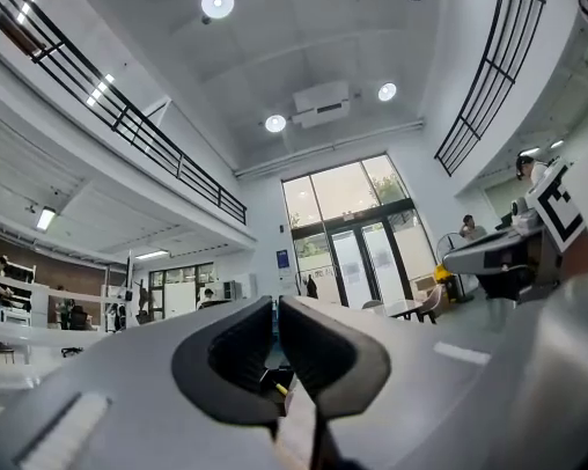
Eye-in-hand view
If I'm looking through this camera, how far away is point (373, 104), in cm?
449.1 centimeters.
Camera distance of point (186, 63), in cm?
241.2 centimeters.
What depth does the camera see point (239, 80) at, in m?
3.270 meters.
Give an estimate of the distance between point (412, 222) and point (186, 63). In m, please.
7.139 meters.
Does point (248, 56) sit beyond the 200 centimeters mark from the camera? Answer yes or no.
Yes.
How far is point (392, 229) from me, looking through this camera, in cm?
456.5 centimeters.
